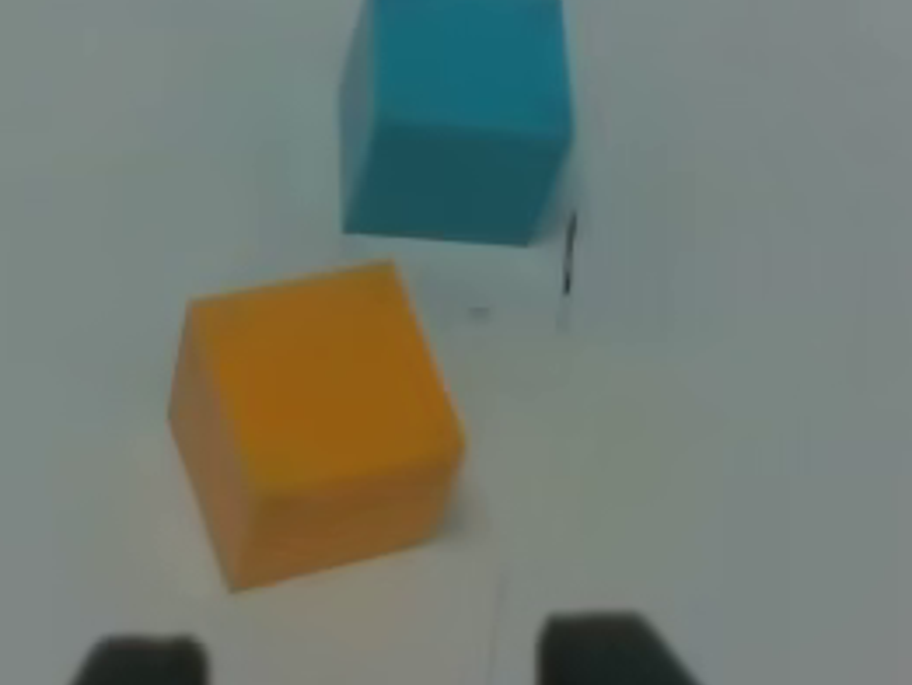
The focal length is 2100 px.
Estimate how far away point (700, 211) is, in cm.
45.8
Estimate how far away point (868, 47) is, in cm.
49.7
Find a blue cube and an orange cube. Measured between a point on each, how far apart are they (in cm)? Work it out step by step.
Blue cube: at (459, 99), depth ≈ 41.5 cm
Orange cube: at (319, 424), depth ≈ 36.7 cm
Gap in the image plane ≈ 6.6 cm
Depth gap = 41.5 - 36.7 = 4.8 cm
Total distance = √(gap in the image plane² + depth gap²) = √(6.6² + 4.8²) = 8.2 cm
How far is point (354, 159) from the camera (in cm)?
43.5
